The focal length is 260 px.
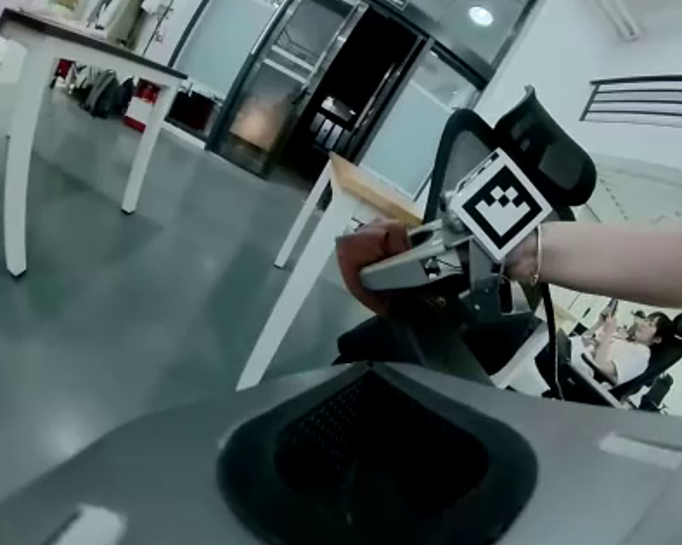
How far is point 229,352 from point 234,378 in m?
0.11

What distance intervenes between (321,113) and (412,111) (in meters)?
1.10

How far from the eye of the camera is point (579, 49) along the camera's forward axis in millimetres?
1894

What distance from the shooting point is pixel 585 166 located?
45.2cm

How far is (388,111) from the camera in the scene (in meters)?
2.63

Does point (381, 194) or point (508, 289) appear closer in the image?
point (508, 289)

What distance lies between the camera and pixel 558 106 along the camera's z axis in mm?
2309

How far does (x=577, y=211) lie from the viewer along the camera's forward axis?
10.025 ft

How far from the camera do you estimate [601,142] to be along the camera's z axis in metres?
1.87

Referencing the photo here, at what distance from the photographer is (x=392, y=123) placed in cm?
273.6

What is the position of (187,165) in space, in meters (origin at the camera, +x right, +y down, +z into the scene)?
(-1.406, -0.927, 2.101)

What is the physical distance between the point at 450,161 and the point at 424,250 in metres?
0.29

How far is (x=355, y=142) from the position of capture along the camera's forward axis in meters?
2.83

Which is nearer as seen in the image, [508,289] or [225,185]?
[508,289]

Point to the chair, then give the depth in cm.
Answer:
(563, 156), 45.5 cm

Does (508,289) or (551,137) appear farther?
(551,137)

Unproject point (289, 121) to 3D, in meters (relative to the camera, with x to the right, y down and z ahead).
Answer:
(-0.610, -1.680, 2.660)

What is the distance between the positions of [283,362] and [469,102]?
3485 millimetres
